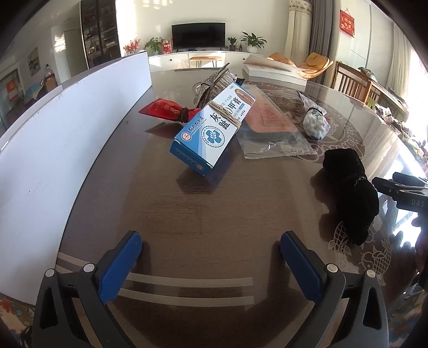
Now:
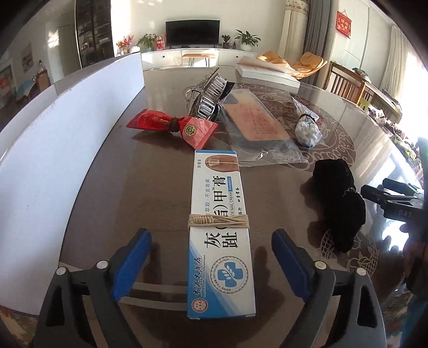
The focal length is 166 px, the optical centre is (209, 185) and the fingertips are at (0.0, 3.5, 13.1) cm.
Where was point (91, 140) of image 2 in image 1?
[96, 134]
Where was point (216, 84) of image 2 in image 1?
[225, 79]
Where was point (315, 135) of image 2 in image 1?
[323, 126]
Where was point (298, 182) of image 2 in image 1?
[308, 174]
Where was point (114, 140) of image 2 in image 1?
[121, 135]
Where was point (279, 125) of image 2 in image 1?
[286, 118]
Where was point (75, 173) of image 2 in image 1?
[79, 164]
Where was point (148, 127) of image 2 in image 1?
[159, 115]
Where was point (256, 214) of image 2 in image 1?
[264, 208]
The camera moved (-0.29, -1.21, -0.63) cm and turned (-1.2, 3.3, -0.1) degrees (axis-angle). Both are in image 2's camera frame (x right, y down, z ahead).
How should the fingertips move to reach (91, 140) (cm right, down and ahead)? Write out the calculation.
Match in image 1: (96, 134)
Lens distortion: too large to triangulate
Estimated depth ≈ 16.9 cm
Right of the camera ≈ -15.4 cm
Down from the camera ≈ -6.0 cm
Offset = (right, down, depth) - fingertips = (-15.4, -6.0, 16.9) - (0.0, 3.5, 13.1) = (-15.4, -9.5, 3.8) cm
Between the fingers? no
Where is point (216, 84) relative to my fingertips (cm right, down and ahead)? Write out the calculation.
Match in image 1: (225, 79)
Lens distortion: too large to triangulate
Estimated depth ≈ 20.5 cm
Right of the camera ≈ 0.9 cm
Down from the camera ≈ -14.6 cm
Offset = (right, down, depth) - fingertips = (0.9, -14.6, 20.5) - (0.0, 3.5, 13.1) = (0.9, -18.1, 7.4) cm
Between the fingers? no
